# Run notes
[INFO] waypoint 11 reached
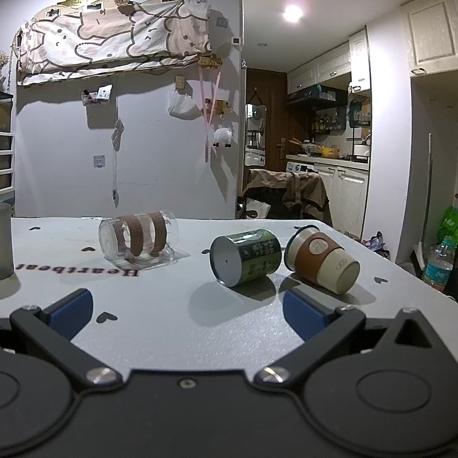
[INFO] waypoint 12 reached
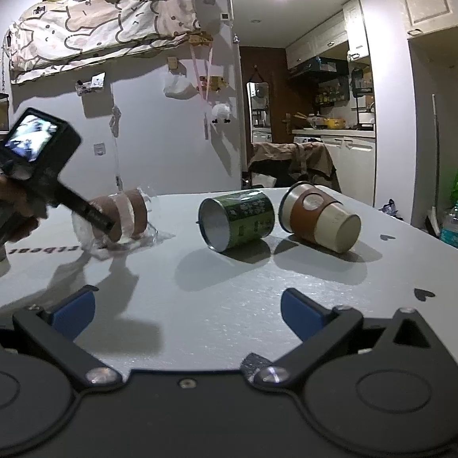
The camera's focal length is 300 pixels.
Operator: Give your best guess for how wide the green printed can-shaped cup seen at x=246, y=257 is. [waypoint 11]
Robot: 6.9 cm or so.
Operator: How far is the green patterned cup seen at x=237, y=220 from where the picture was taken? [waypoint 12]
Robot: Looks like 36.4 cm.
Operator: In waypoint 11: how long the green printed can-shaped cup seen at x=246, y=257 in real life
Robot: It's 10.8 cm long.
